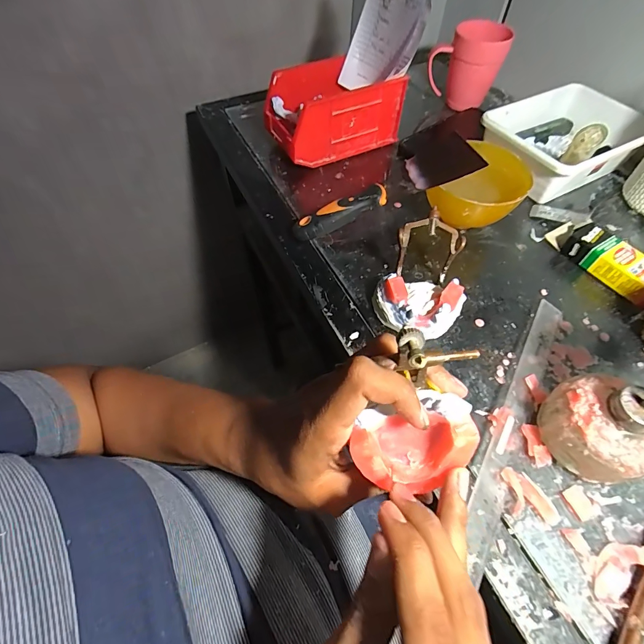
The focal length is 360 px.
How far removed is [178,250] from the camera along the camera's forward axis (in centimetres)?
77.4

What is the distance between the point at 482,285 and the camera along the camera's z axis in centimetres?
37.5

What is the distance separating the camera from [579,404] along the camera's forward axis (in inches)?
10.14

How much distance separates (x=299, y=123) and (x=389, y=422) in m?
0.371

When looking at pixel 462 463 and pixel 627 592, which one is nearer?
pixel 462 463

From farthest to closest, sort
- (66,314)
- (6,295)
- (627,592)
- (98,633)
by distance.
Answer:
(66,314), (6,295), (627,592), (98,633)

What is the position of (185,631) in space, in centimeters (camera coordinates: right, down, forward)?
(-7.2, 16.3, 19.0)

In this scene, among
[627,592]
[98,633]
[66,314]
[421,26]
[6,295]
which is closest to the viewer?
[98,633]

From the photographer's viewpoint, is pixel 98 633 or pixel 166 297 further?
pixel 166 297

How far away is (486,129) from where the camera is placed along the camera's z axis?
45.2 centimetres

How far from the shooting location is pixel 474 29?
0.479 metres

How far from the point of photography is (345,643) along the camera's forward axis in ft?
0.515

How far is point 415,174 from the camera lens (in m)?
0.384

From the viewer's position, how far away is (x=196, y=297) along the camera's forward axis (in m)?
0.850

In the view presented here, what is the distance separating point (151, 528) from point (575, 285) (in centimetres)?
44.0

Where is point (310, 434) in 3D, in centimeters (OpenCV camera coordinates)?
(-0.6, 6.2, 19.6)

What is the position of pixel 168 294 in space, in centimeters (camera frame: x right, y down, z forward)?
(-35.6, -6.4, 82.3)

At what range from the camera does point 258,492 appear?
0.959 ft

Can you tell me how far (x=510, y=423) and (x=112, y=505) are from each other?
0.949 ft

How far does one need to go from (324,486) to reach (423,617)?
8.9 centimetres

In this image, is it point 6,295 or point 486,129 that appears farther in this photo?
point 6,295

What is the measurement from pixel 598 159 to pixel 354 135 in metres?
0.288

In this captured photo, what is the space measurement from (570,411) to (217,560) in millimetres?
270
